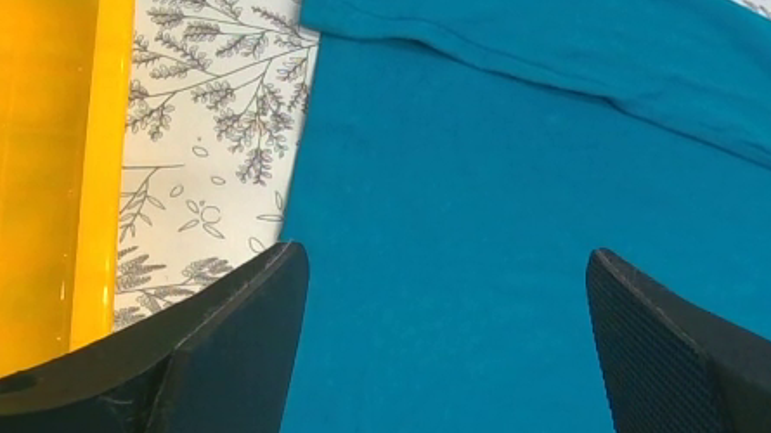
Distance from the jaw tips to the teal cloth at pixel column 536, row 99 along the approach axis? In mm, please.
~197 millimeters
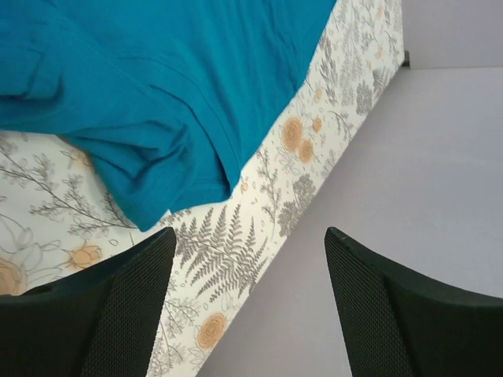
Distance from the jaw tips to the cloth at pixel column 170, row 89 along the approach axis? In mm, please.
~112 millimeters
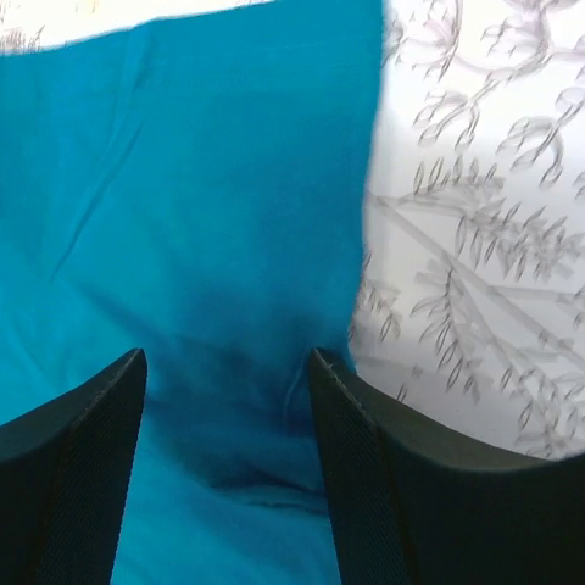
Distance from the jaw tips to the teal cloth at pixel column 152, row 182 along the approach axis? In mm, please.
~58 millimeters
